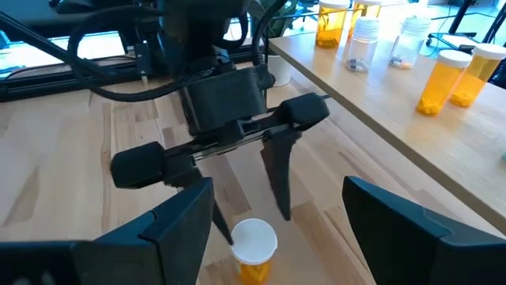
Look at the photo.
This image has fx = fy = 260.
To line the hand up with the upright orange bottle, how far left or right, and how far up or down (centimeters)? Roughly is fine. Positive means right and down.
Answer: -1, 12
